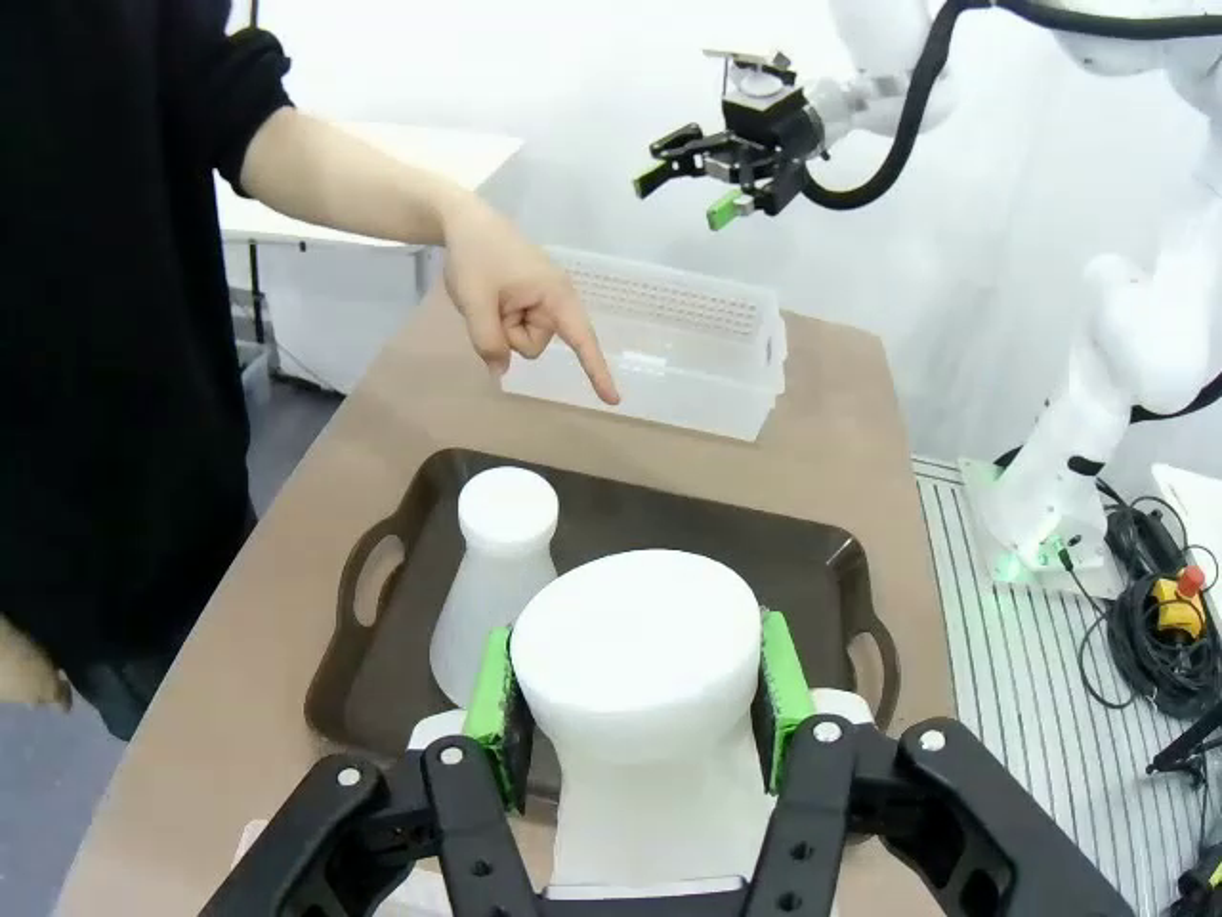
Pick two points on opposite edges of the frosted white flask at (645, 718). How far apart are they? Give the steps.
Actual size ~ 3.9 cm
Edges: (539, 727), (746, 710)
Apparent size = sqrt((746 - 539)**2 + (727 - 710)**2) = 208 px
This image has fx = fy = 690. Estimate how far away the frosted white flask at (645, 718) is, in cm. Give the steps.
Distance = focal length * actual size / apparent size = 690 * 3.9 / 208 = 12.9 cm
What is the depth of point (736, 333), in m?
0.811
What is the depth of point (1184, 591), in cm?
74.8
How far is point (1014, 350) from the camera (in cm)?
146.0
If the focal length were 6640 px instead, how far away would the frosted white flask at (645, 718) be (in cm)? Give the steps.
Distance = focal length * actual size / apparent size = 6640 * 3.9 / 208 = 124.5 cm
